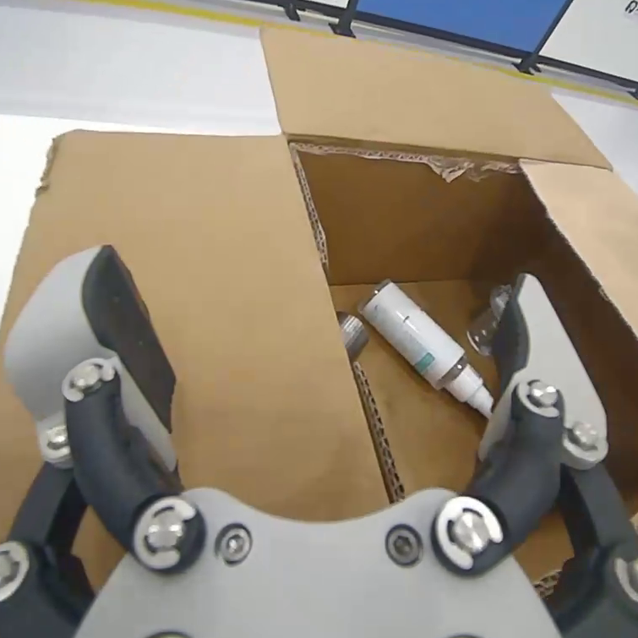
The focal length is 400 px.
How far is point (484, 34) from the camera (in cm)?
265.4
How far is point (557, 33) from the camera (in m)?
2.772
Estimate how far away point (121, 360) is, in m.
0.085
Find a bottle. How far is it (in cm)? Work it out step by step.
Position in the image: (419, 340)
Edge pixels: (416, 369), (448, 336)
Size in the image = √((448 - 416)² + (369 - 336)²) = 46 px
Real size ≈ 3.8 cm
Distance from the camera = focal length × real size / size in the image = 400 × 3.8 / 46 = 33.0 cm
